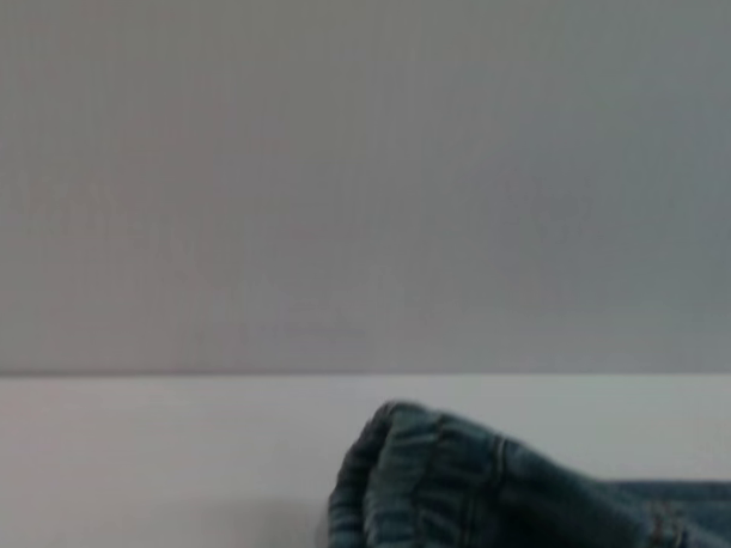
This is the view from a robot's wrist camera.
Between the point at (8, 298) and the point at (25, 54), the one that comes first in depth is the point at (25, 54).
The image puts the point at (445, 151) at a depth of 34cm.
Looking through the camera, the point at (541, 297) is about 39cm away.
